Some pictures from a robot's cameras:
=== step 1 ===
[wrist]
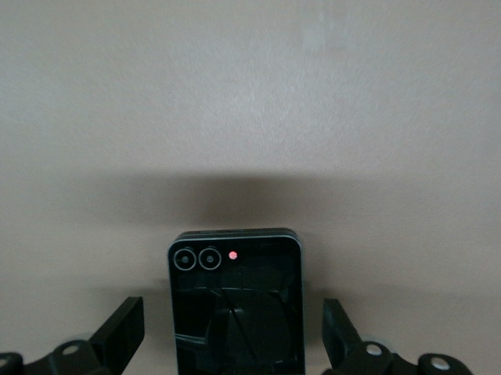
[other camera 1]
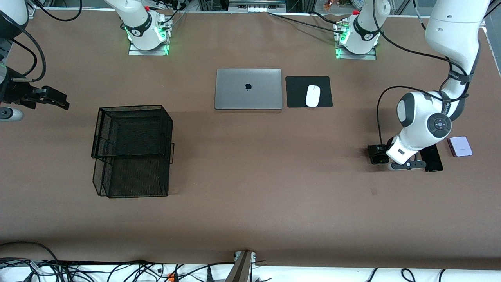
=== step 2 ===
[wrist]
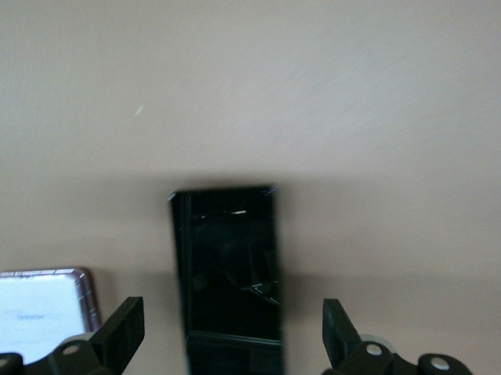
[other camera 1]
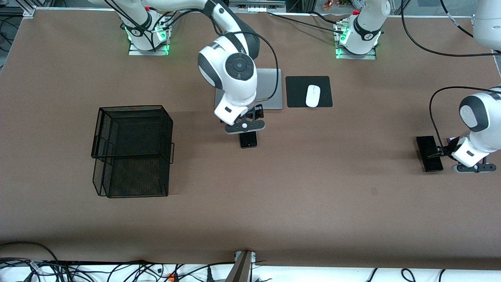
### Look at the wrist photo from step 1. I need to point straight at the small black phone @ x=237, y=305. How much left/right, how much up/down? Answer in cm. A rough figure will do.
0cm to the right, 1cm up

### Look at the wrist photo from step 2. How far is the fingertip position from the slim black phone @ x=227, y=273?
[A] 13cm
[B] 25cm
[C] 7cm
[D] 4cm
D

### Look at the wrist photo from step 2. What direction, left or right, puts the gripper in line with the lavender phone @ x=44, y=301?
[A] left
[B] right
A

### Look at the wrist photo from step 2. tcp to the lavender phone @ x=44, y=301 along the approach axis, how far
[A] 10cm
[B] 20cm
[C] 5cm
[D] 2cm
C

